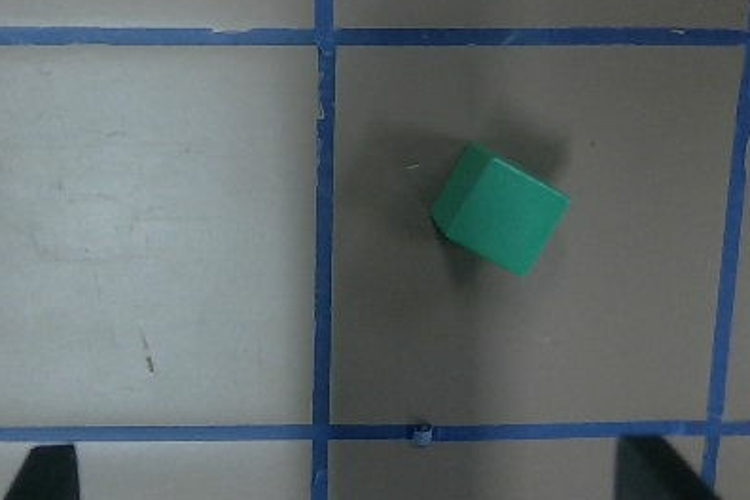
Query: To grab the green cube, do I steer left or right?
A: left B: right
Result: B: right
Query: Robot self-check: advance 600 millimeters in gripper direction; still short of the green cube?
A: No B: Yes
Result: A: No
